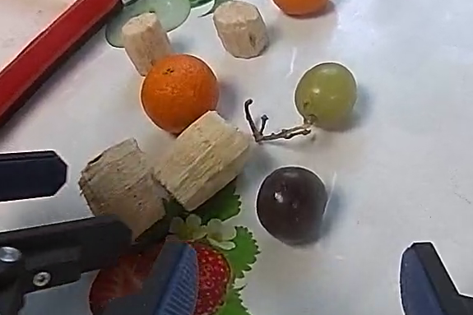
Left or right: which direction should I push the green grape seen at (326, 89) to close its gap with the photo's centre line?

left

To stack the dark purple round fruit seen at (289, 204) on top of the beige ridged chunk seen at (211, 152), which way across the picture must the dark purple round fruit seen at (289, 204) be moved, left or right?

left

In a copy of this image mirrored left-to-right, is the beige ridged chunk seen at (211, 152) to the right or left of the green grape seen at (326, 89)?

right

